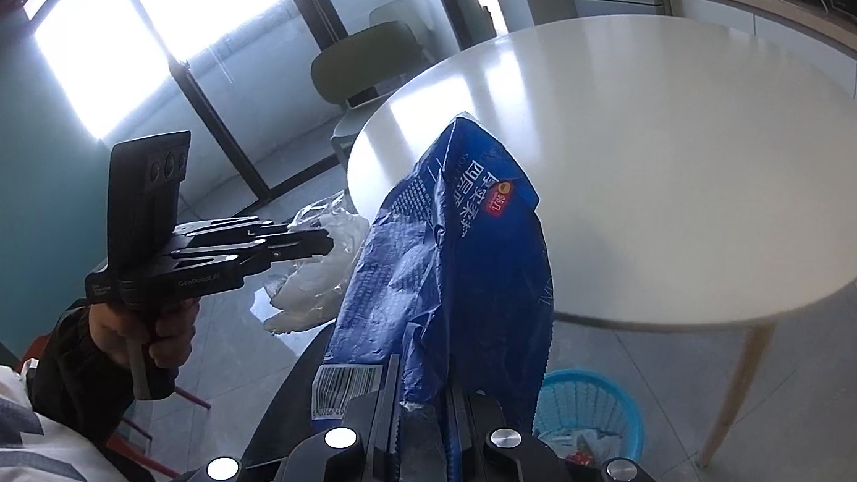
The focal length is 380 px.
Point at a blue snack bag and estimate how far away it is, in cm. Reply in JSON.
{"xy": [452, 275], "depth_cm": 12.5}
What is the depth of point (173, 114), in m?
2.38
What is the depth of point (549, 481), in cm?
6.4
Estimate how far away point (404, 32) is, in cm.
139.1
